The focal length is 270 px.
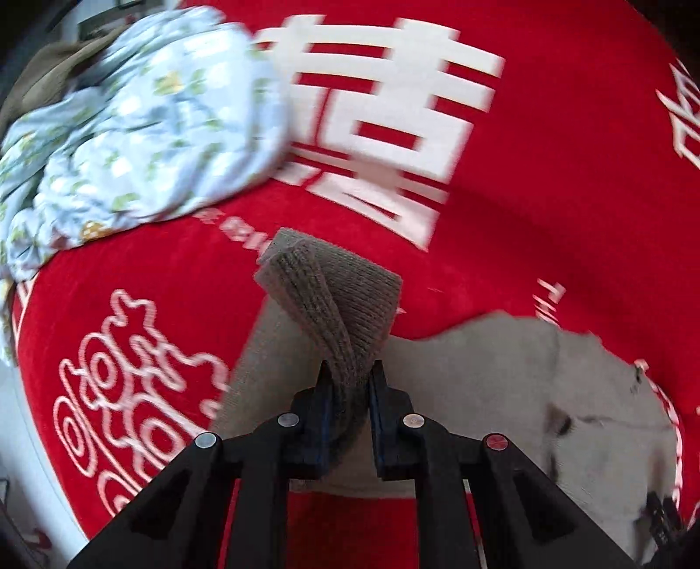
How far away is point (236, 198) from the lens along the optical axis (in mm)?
279

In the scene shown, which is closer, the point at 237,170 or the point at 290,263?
the point at 290,263

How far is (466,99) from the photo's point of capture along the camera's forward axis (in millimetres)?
223

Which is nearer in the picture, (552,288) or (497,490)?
(497,490)

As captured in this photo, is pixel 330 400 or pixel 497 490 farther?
pixel 330 400

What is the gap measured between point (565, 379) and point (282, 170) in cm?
43.9

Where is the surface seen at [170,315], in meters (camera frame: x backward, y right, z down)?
(-0.183, -0.148, 0.013)

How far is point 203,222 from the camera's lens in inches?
9.69

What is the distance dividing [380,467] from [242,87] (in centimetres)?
33.8

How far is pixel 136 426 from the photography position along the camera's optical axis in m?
0.131

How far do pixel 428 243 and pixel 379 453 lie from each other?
30.9 centimetres

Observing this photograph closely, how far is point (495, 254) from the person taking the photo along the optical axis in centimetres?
30.6

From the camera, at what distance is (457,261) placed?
33.0 centimetres

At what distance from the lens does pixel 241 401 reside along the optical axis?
142 mm

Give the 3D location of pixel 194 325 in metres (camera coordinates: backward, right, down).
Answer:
(-0.185, -0.124, 0.021)

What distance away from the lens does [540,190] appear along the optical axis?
0.726ft

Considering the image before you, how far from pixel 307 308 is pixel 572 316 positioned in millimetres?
364

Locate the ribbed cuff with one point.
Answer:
(337, 297)
